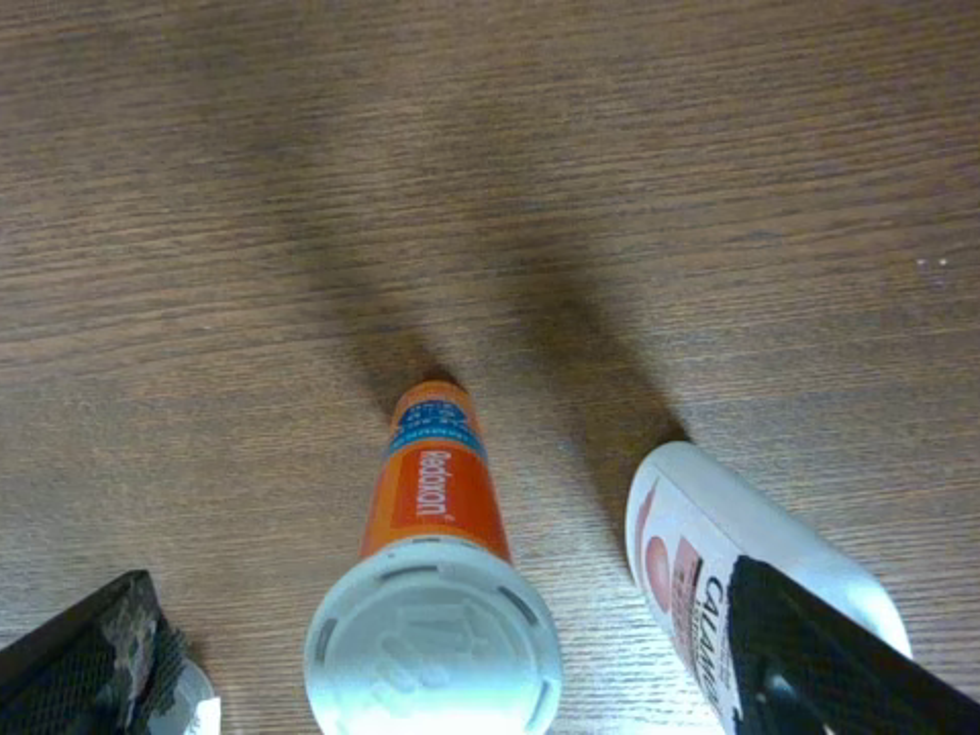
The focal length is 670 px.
Viewed through the wrist-mounted camera, the orange tube seen at (433, 499) is displaced vertically from the gripper's boresight by 0.7 centimetres up.
The container seen at (433, 640) sits 1.3 centimetres from the gripper's fingertips.
The lateral offset of the white bottle seen at (701, 519) from the gripper fingertips is 7.2 centimetres right.
The fingertips would come level with the white bottle seen at (701, 519) after a forward move of 6.4 centimetres.
I need to move sideways to line up with the orange tube seen at (433, 499), and the move is 0.3 centimetres right.
